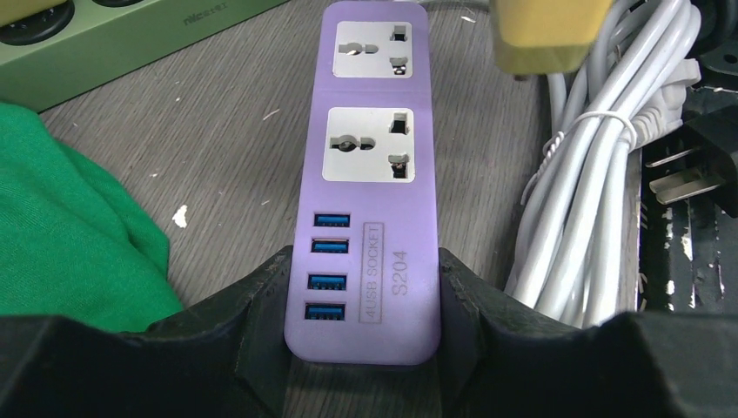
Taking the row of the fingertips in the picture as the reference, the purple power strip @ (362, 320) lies below it.
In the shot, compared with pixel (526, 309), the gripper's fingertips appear higher.
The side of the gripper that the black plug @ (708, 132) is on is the right.
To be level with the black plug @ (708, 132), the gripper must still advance 32 mm.
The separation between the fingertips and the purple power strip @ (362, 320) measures 38 mm.
